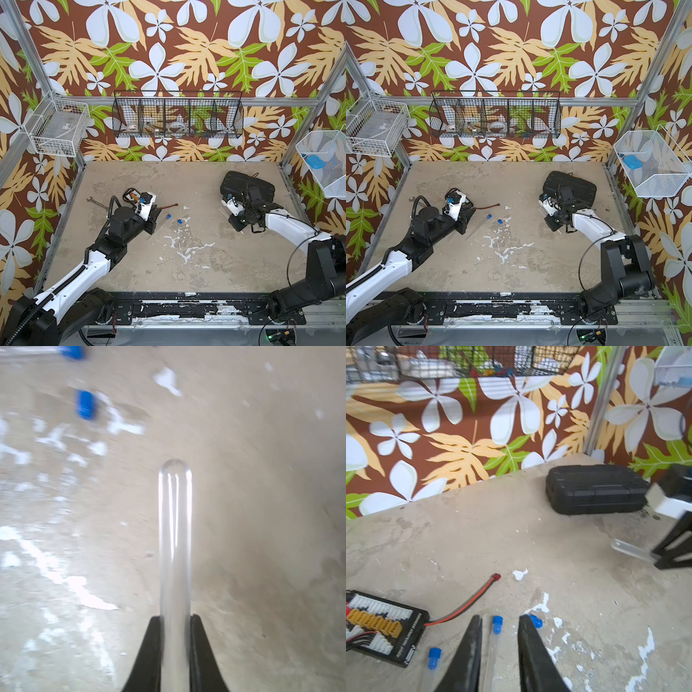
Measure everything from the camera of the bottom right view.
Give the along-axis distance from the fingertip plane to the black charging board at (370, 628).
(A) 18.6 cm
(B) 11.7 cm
B
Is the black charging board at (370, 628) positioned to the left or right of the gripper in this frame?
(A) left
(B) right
A
